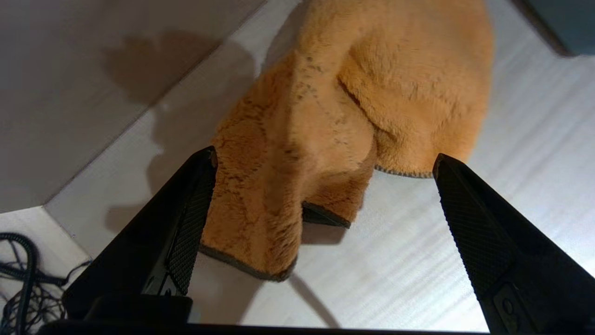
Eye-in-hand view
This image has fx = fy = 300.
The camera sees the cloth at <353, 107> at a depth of 6.0 in.
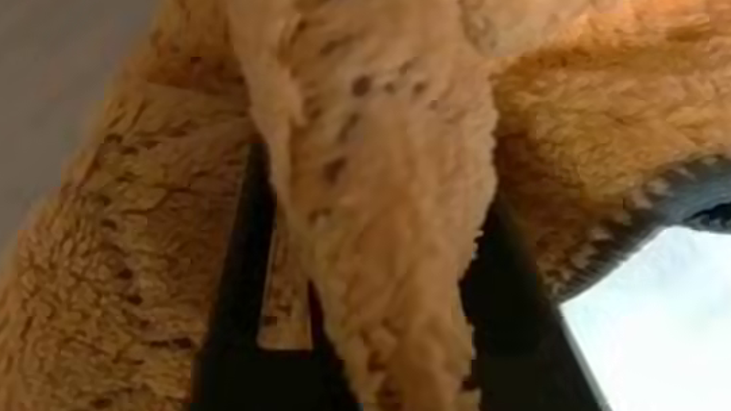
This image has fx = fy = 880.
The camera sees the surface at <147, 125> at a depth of 4.8 in.
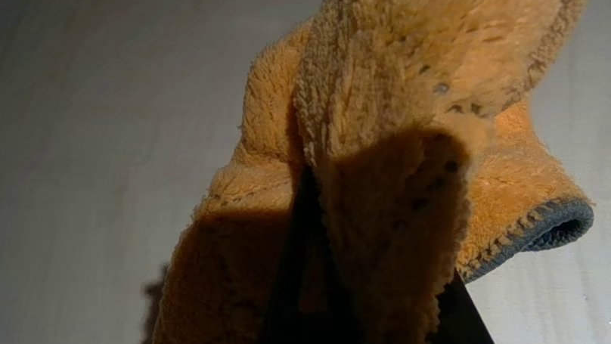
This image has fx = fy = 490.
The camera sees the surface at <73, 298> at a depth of 8.4 in.
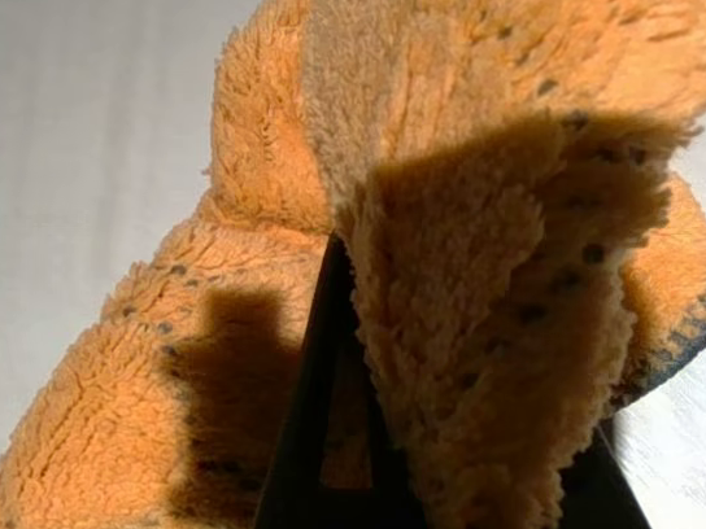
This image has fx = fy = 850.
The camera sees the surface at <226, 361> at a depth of 4.7 in.
